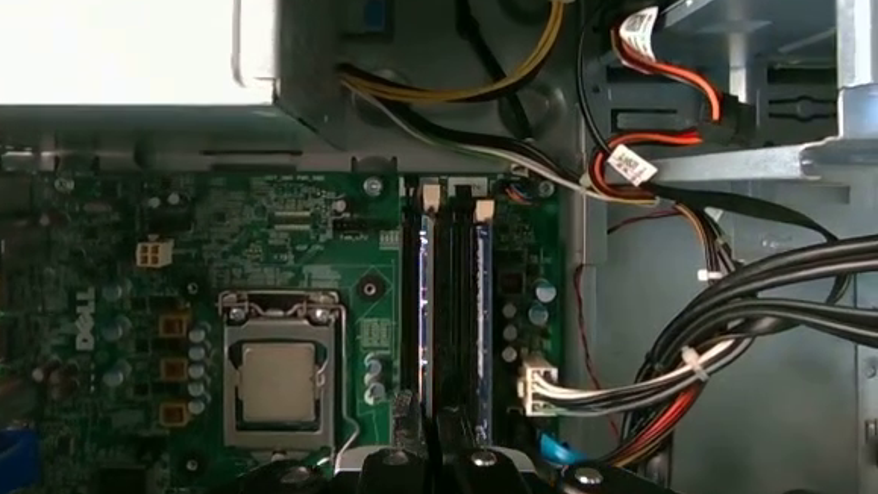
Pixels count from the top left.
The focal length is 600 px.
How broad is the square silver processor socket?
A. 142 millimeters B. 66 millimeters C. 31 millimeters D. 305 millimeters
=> C
